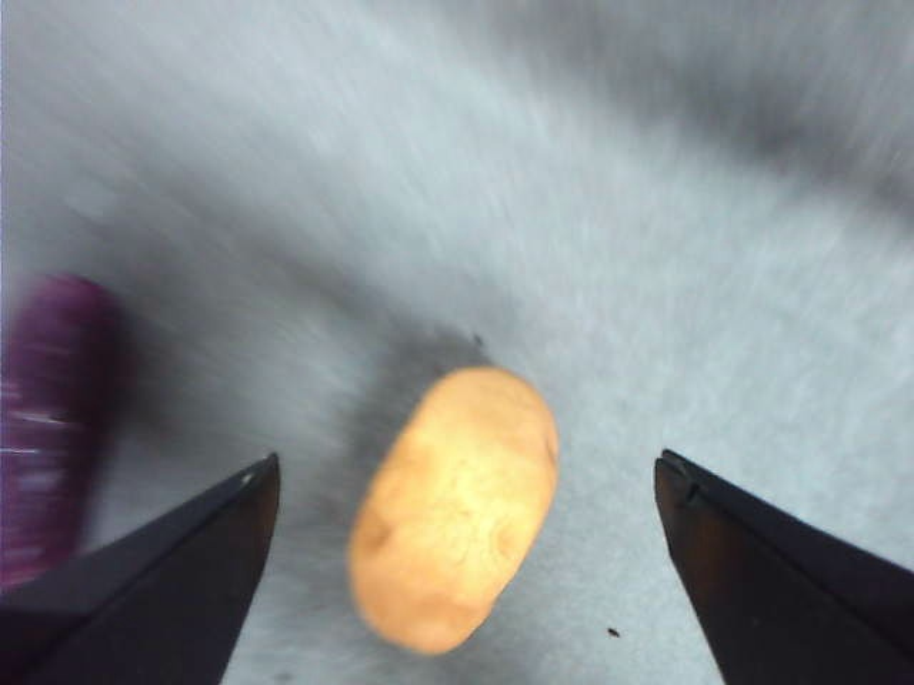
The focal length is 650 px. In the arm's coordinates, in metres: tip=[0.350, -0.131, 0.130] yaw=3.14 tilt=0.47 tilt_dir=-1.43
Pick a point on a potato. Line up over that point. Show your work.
Potato: pixel (454, 505)
Where the gripper would land: (483, 455)
Gap right in the picture ≈ -0.009 m
Gap up in the picture ≈ -0.015 m
Picture right, in the arm's axes = (cos(yaw), sin(yaw)) = (cos(3.14), sin(3.14)) = (-1.000, 0.002)
Picture up, in the arm's axes = (-sin(yaw), cos(yaw)) = (-0.002, -1.000)
Move = gap right × picture right + gap up × picture up = -0.009 × (-1.000, 0.002) + (-0.015) × (-0.002, -1.000) = (0.009, 0.015) m
Goal = tip + move = (0.350, -0.131) + (0.009, 0.015) = (0.359, -0.116) m
Distance to move = √(0.009² + 0.015²) = 0.017 m
Already lined up (within 0.02 m)? 0.017 < 0.02, so yes
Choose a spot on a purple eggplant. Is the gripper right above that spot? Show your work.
Purple eggplant: pixel (50, 413)
Where the gripper would land: (483, 455)
Gap right in the picture ≈ -0.151 m
Gap up in the picture ≈ 0.015 m
Picture right, in the arm's axes = (cos(yaw), sin(yaw)) = (cos(3.14), sin(3.14)) = (-1.000, 0.002)
Picture up, in the arm's axes = (-sin(yaw), cos(yaw)) = (-0.002, -1.000)
Move = gap right × picture right + gap up × picture up = -0.151 × (-1.000, 0.002) + 0.015 × (-0.002, -1.000) = (0.151, -0.015) m
Goal = tip + move = (0.350, -0.131) + (0.151, -0.015) = (0.501, -0.146) m
Distance to move = √(0.151² + (-0.015)²) = 0.152 m
Lined up (within 0.02 m)? 0.152 ≥ 0.02, so no
